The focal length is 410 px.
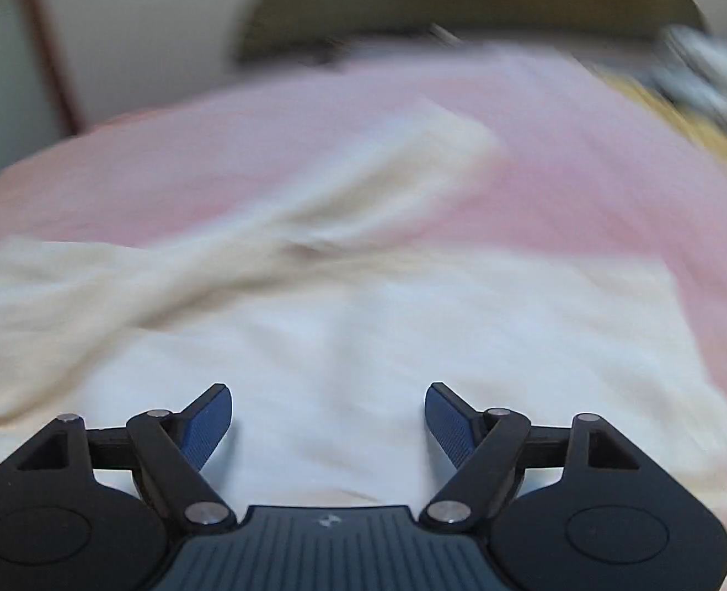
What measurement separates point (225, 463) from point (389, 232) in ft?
0.52

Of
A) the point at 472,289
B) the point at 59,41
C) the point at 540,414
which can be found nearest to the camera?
the point at 540,414

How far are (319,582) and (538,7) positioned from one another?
1.91 m

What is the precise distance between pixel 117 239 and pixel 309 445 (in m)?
0.24

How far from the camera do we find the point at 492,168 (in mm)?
309

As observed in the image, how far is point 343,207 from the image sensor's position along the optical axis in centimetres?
26.2

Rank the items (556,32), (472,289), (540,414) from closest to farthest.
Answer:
(540,414), (472,289), (556,32)

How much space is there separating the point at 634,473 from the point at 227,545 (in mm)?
73

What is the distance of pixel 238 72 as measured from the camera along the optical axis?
1239 millimetres

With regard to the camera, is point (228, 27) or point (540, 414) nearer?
point (540, 414)

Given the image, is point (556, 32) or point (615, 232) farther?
point (556, 32)

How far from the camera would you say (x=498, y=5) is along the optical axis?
126.6 cm

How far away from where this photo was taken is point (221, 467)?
0.14m

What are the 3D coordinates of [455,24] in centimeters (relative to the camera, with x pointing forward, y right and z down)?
(129.7, 37.2, -104.0)

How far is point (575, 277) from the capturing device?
204mm

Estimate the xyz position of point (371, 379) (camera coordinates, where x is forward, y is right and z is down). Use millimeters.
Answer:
(165, 3, 34)

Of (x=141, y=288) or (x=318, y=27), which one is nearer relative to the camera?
(x=141, y=288)

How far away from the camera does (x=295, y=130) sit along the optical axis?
39.9cm

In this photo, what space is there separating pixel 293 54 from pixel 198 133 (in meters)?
1.05

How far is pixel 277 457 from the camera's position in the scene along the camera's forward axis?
141 mm

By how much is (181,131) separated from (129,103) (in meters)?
1.06

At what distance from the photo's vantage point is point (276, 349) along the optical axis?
0.18 meters

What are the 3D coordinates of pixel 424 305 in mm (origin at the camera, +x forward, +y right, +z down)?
(195, 29, 5)
